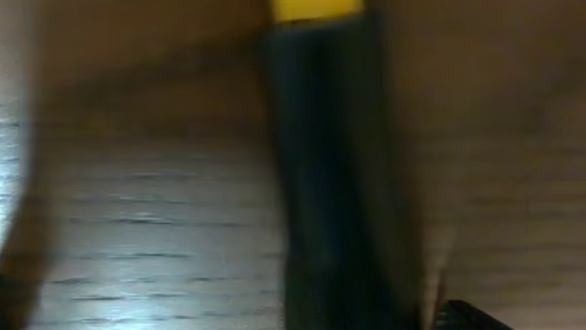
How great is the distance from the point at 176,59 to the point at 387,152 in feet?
0.116

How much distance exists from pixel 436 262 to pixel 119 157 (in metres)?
0.061

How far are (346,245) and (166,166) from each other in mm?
32

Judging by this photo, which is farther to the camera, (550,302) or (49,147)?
(550,302)

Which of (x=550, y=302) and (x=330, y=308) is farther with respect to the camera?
(x=550, y=302)

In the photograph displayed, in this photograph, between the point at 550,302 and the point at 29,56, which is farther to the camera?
the point at 550,302

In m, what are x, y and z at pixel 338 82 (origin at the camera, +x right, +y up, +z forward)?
(0.006, 0.011, 0.069)

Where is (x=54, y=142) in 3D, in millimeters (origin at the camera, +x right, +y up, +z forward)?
(-40, 4, 81)

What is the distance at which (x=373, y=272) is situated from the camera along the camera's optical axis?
77 mm

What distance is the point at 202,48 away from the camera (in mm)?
80

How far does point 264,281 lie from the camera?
3.76 inches

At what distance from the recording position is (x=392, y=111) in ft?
0.288

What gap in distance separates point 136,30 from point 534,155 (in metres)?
0.070

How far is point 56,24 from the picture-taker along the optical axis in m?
0.075

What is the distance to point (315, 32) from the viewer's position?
6.7cm

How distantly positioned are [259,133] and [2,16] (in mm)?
45

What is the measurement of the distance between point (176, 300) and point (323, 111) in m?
0.048

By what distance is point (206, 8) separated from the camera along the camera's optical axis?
7.8cm

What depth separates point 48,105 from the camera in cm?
7.9

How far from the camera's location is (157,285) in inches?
3.65

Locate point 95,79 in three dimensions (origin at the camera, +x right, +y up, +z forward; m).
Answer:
(-0.032, 0.014, 0.079)
